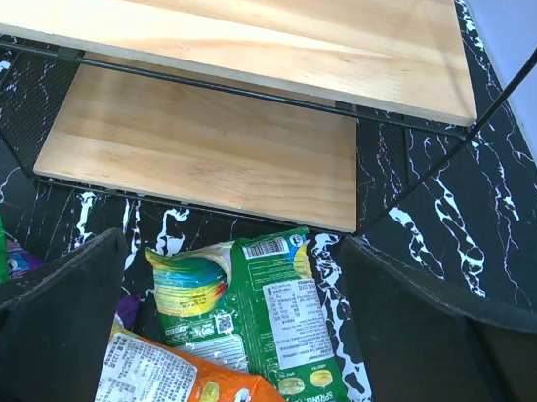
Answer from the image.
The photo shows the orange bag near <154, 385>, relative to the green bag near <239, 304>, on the left.
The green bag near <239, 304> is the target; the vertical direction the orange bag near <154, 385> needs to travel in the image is up.
